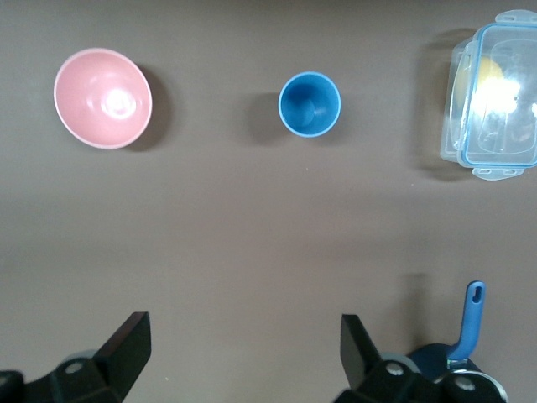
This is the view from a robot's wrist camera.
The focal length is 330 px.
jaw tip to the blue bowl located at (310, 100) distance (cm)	43.0
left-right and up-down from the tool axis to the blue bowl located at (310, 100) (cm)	right by 7.9, up by 18.2
